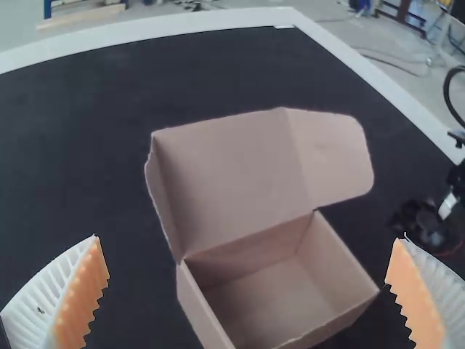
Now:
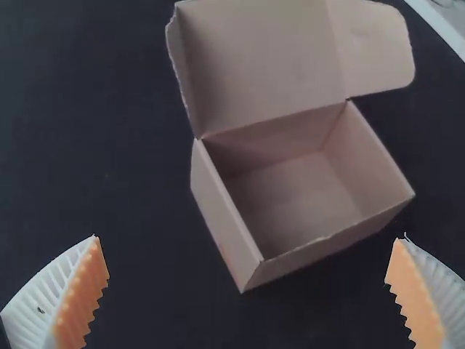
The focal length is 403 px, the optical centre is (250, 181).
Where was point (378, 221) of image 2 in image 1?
[348, 317]
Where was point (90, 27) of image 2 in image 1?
[74, 142]
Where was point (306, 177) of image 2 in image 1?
[282, 282]
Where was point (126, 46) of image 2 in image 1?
[109, 162]
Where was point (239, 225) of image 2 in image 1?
[220, 333]
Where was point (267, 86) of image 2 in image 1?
[239, 207]
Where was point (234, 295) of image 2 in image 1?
out of view
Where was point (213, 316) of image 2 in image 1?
out of view
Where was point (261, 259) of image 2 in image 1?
out of view
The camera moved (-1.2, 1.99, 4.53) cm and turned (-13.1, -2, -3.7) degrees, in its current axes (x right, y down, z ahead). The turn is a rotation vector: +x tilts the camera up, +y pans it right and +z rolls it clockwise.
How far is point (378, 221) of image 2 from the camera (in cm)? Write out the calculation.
In image 1: (348, 317)
Lens distortion: too large to triangulate
Depth ~ 37.4 cm
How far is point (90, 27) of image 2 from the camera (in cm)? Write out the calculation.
In image 1: (74, 142)
Lens distortion: too large to triangulate
Depth ~ 53.5 cm
